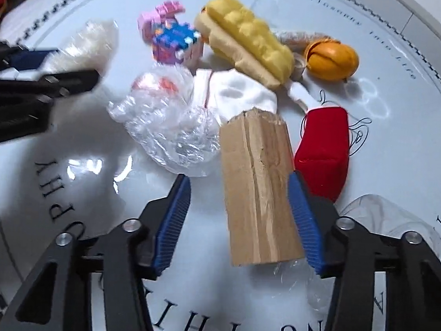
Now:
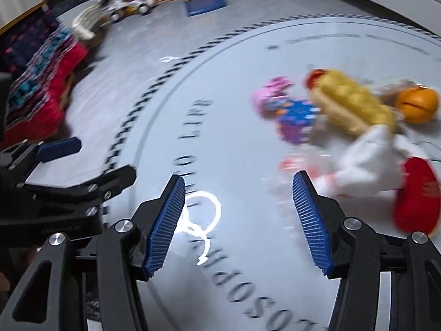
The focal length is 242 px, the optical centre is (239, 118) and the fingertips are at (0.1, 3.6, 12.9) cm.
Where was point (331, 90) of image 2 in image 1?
[219, 15]
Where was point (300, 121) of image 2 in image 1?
[173, 42]
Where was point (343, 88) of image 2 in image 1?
[233, 15]
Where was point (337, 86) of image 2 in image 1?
[226, 11]
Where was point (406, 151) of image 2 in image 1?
[303, 103]
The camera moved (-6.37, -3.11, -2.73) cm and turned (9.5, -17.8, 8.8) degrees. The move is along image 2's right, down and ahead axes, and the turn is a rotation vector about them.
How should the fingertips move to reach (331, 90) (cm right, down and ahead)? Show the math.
In image 1: (219, 15)
Lens distortion: too large to triangulate
Depth ~ 24.7 cm
Right of the camera ~ 9.9 cm
Down from the camera ~ -3.0 cm
From the fingertips = (right, down, depth) - fingertips = (9.9, -3.0, 24.7) - (0.1, 3.6, 12.9) = (9.8, -6.6, 11.8) cm
Between the fingers? no
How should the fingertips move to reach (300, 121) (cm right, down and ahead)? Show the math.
In image 1: (173, 42)
Lens distortion: too large to triangulate
Depth ~ 25.2 cm
Right of the camera = (x - centre x) * depth / focal length = (300 - 239) * 25.2 / 242 = 6.4 cm
Down from the camera = (y - centre y) * depth / focal length = (121 - 118) * 25.2 / 242 = 0.3 cm
From the fingertips = (right, down, depth) - fingertips = (6.4, 0.3, 25.2) - (0.1, 3.6, 12.9) = (6.3, -3.3, 12.3) cm
Between the fingers? no
